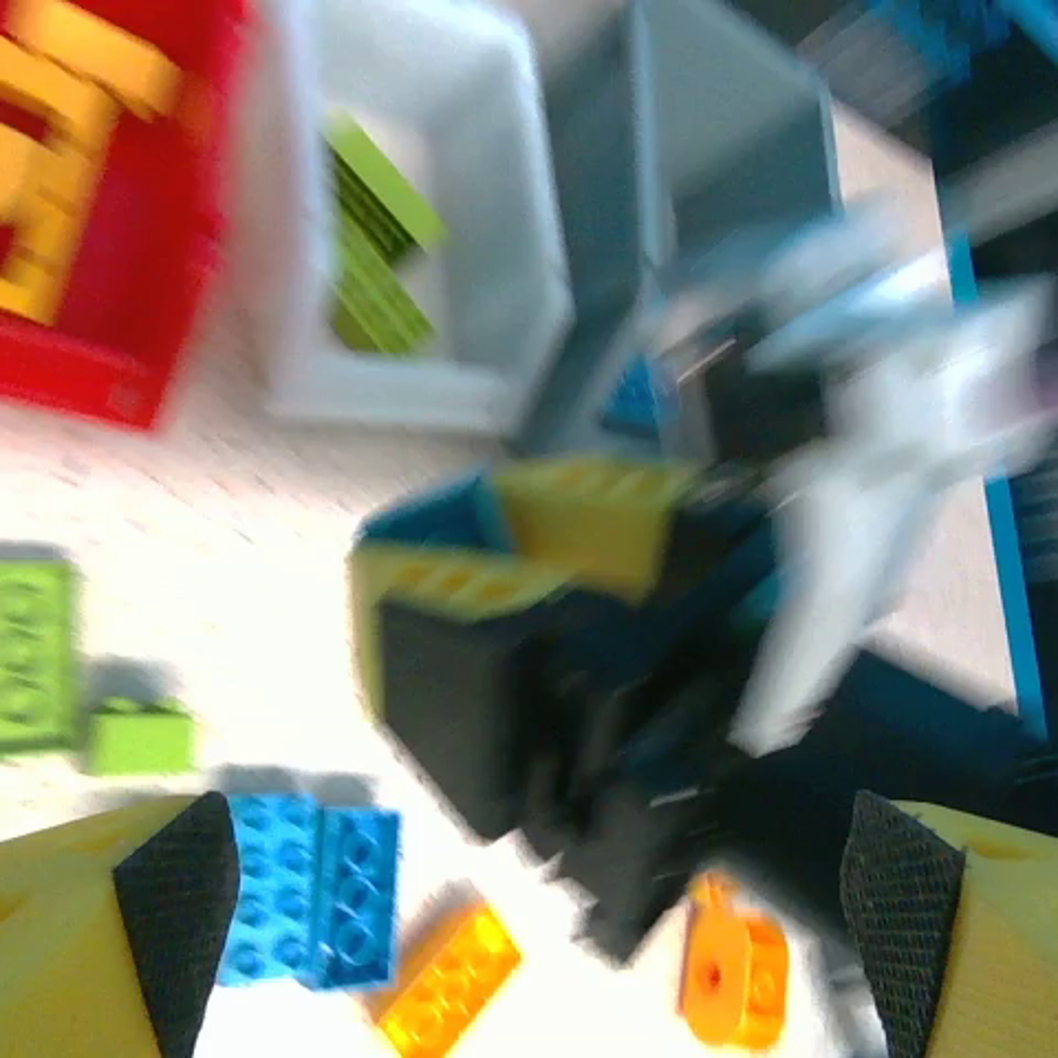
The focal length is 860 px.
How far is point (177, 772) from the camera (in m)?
0.28
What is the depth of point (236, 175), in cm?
36.2
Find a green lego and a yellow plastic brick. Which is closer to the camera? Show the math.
Green lego: at (135, 739), depth ≈ 27.9 cm
Yellow plastic brick: at (463, 964), depth ≈ 34.3 cm
Comparison: 27.9 < 34.3
Closer to the camera: green lego
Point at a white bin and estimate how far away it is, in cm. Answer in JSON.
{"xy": [437, 78], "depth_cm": 40.4}
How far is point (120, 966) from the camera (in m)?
0.07
